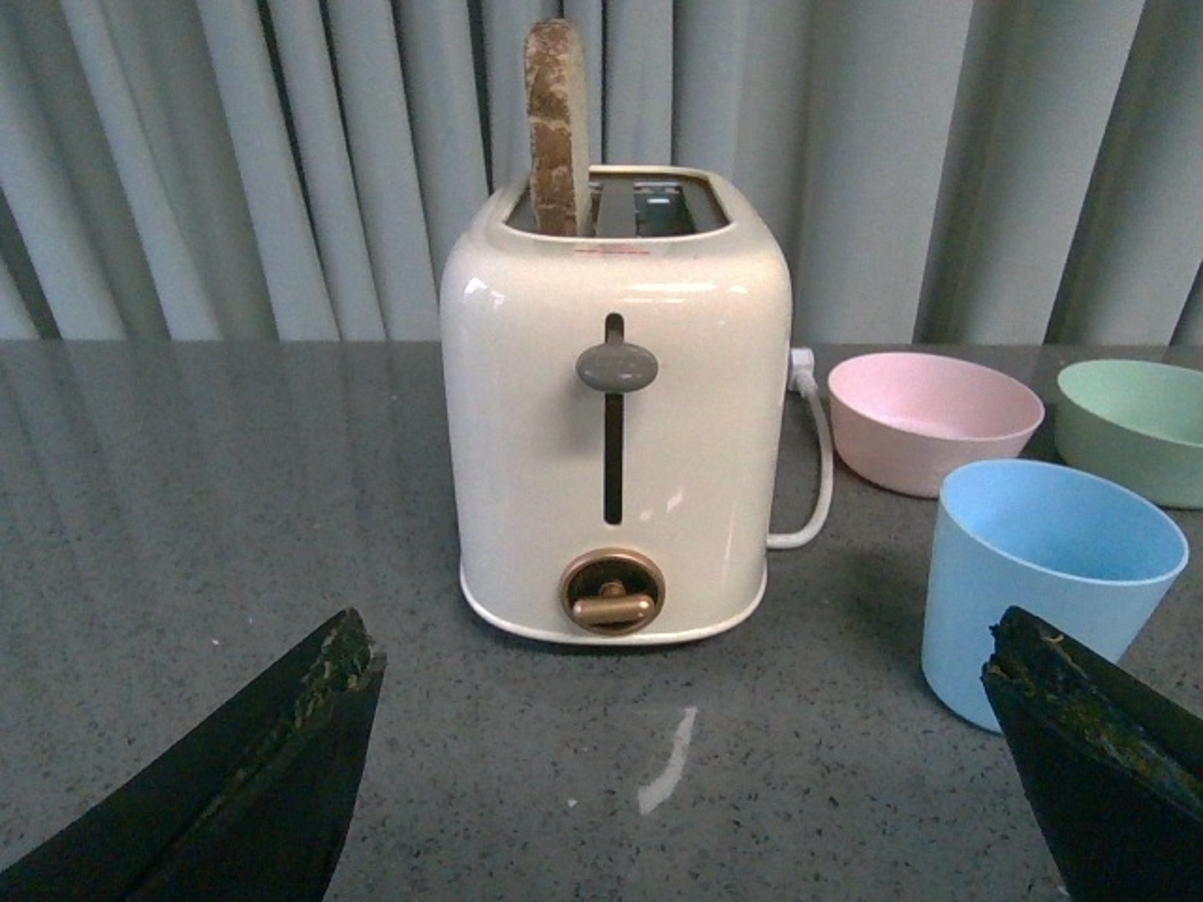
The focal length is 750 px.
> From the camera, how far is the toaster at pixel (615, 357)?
22.2 cm.
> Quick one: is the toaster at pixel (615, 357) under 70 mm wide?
No.
